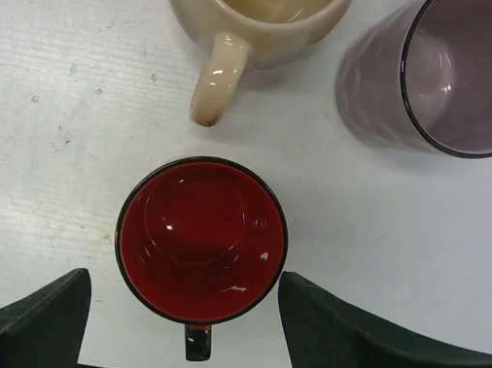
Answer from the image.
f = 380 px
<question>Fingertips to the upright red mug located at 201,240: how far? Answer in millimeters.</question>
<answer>It's 126 millimetres.</answer>
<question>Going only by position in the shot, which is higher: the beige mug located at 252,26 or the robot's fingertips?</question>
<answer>The beige mug located at 252,26 is higher in the shot.</answer>
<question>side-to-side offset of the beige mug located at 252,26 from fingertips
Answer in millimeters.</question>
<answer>30 millimetres right, approximately.</answer>
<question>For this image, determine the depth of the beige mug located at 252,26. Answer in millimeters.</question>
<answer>Its depth is about 170 millimetres.</answer>
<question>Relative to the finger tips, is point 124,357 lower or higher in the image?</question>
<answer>Point 124,357 is lower in the image.</answer>
